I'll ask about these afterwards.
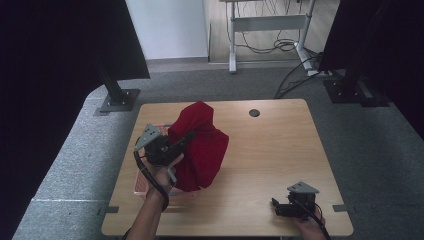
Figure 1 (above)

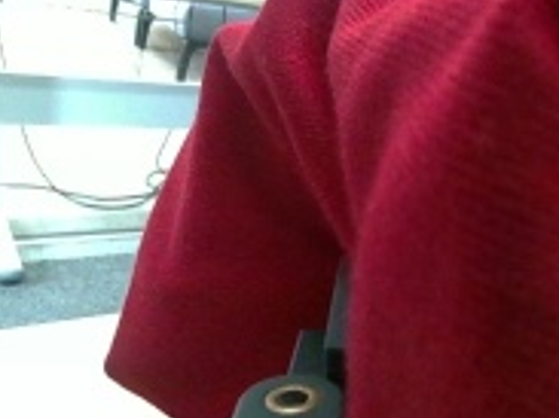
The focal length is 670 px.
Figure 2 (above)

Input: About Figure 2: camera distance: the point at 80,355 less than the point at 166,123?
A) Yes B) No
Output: A
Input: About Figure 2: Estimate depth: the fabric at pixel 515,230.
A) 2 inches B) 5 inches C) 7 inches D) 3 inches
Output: A
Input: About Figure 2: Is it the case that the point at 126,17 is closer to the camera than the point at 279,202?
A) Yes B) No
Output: B
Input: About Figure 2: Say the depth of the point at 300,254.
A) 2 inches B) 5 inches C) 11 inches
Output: B
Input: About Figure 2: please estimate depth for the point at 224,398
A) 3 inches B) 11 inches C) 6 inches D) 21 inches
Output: C
